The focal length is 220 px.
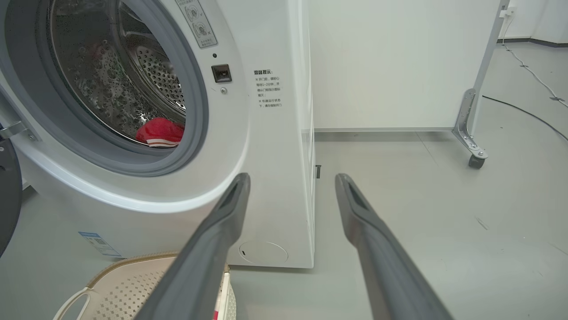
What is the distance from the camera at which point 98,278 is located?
15.63 inches

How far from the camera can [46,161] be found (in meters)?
0.386

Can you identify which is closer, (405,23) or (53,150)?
(53,150)

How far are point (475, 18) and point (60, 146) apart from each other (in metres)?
1.071

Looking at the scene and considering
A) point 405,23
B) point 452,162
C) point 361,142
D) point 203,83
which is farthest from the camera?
point 361,142

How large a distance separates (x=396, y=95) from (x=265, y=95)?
2.241 ft

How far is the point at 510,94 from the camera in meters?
1.119

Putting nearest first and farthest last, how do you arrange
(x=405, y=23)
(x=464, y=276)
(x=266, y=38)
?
(x=266, y=38) < (x=464, y=276) < (x=405, y=23)

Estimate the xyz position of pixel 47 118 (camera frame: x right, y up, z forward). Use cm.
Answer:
(-39.3, 9.5, 34.4)

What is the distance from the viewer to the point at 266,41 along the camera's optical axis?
0.229m

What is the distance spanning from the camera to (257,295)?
0.482 meters

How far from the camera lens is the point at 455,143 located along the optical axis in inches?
33.17

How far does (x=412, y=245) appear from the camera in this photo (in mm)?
529

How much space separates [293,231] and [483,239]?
0.485 m

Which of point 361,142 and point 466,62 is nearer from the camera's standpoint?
point 466,62

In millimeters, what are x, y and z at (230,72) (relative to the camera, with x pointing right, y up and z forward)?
(-65, 126, 264)

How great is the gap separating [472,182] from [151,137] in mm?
891

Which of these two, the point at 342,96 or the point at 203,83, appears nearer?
the point at 203,83

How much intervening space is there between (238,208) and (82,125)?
1.611 feet

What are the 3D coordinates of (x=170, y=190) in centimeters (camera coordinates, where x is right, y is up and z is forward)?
(-20.8, -2.8, 39.7)

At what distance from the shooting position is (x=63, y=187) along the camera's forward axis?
40.6 centimetres

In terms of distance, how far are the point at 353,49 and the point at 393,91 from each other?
205mm

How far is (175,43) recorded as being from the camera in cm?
25.5
